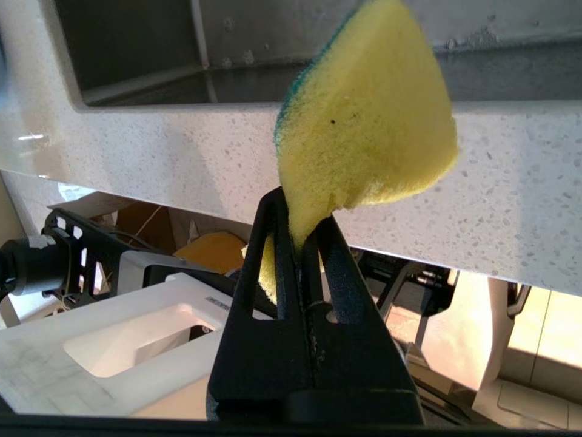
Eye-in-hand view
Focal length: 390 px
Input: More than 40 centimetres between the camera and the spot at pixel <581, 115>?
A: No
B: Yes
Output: A
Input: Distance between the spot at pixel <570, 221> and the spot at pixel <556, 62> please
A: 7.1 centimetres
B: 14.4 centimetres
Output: B
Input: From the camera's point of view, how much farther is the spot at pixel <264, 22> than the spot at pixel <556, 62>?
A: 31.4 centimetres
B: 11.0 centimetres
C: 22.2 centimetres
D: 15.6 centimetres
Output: C
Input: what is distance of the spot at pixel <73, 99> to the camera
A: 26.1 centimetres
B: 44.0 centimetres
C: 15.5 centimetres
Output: B
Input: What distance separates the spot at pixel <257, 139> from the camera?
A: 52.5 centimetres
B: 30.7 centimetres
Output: B
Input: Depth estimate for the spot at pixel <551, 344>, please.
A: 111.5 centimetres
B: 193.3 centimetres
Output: A
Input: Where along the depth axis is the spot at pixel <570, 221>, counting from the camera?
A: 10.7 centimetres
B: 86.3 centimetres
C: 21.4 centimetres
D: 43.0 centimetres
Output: C
